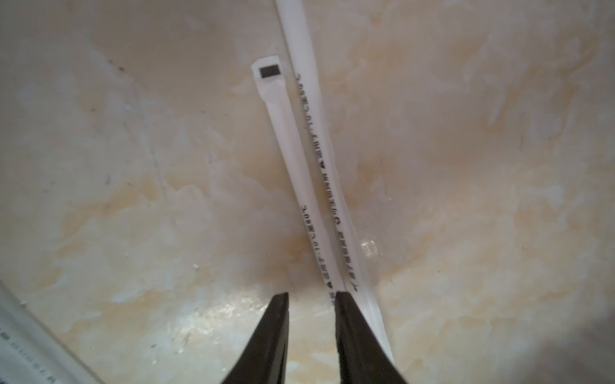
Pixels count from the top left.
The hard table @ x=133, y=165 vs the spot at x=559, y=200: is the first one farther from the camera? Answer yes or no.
No.

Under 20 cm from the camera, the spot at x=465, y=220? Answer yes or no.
Yes.

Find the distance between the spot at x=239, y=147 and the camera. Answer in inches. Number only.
4

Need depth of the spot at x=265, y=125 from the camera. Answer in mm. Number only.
115

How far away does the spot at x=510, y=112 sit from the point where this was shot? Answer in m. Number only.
0.13

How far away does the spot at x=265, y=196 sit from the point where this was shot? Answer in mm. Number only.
117

